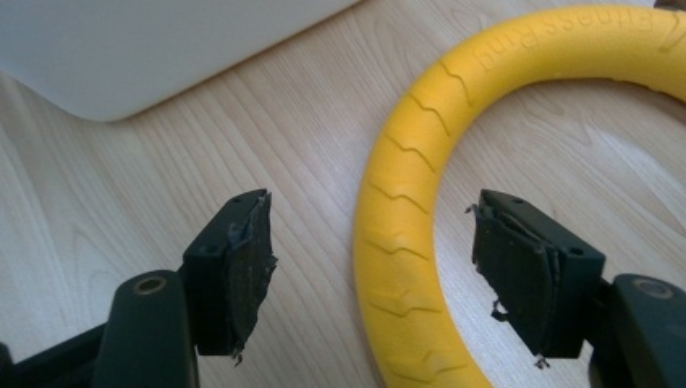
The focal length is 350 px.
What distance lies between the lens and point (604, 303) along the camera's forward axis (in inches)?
2.69

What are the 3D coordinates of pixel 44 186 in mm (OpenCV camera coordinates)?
(-179, -5, 209)

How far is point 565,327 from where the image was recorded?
0.072 metres

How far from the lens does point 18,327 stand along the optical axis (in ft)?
0.610

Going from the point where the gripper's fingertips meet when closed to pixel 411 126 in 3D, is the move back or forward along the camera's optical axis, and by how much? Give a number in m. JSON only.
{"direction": "forward", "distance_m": 0.061}

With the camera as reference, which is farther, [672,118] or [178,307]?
[672,118]

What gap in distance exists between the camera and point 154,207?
20.5 centimetres

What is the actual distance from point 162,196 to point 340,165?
0.107 meters

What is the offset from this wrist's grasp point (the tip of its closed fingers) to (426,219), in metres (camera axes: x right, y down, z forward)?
(0.031, 0.003, 0.053)

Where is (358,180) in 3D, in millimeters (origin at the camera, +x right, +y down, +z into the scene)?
(10, -9, 209)

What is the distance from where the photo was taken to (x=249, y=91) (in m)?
0.228

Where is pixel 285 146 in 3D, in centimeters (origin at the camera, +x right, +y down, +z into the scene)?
(-3.4, -3.0, 21.6)

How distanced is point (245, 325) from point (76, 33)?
0.526 feet

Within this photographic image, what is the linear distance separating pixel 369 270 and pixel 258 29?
0.518 feet

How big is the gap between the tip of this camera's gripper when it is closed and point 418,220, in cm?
5.7

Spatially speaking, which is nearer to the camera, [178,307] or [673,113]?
[178,307]

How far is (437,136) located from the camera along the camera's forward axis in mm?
174

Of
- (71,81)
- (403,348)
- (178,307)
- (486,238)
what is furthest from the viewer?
(71,81)

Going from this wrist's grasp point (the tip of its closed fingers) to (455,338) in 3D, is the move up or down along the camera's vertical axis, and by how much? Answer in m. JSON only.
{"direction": "down", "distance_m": 0.053}

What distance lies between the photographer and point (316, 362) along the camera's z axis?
180 mm

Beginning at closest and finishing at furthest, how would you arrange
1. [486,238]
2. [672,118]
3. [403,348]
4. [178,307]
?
1. [178,307]
2. [486,238]
3. [403,348]
4. [672,118]

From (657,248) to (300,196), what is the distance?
20.4cm

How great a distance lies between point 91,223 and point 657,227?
0.326m

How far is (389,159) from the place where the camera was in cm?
17.1

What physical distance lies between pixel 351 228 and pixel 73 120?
19.1cm

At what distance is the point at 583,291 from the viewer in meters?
0.070
